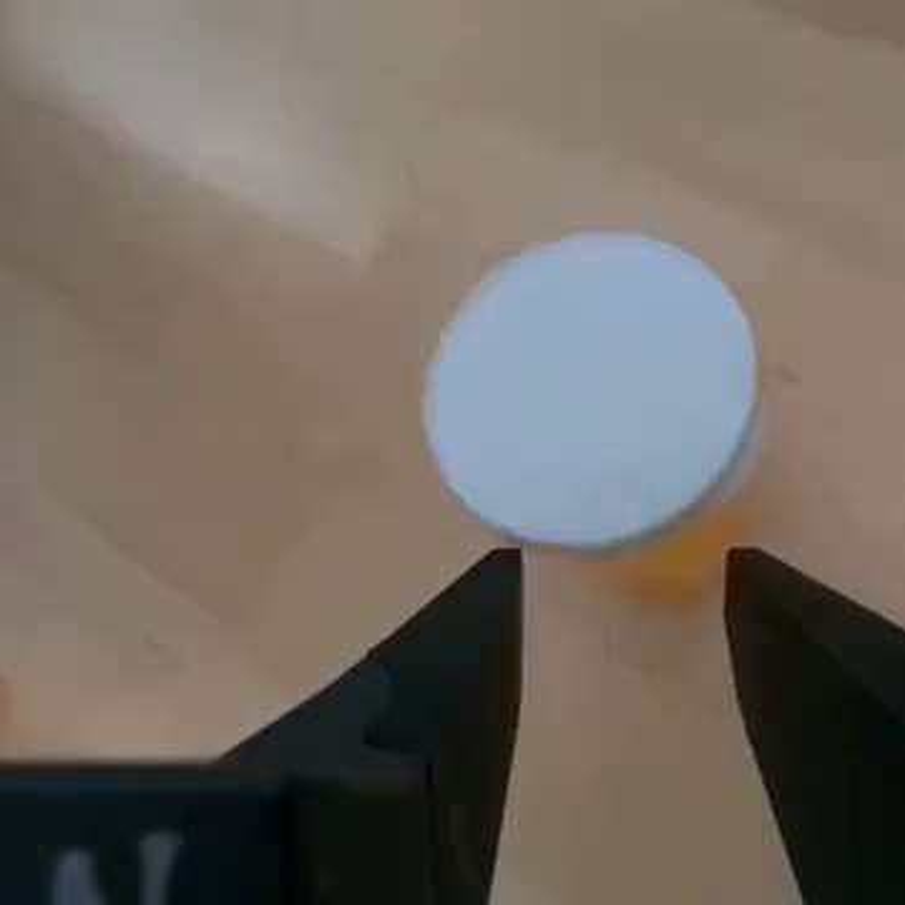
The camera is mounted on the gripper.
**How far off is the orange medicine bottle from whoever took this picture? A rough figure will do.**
The depth is 0.10 meters.

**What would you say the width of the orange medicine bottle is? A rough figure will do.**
0.04 meters wide.

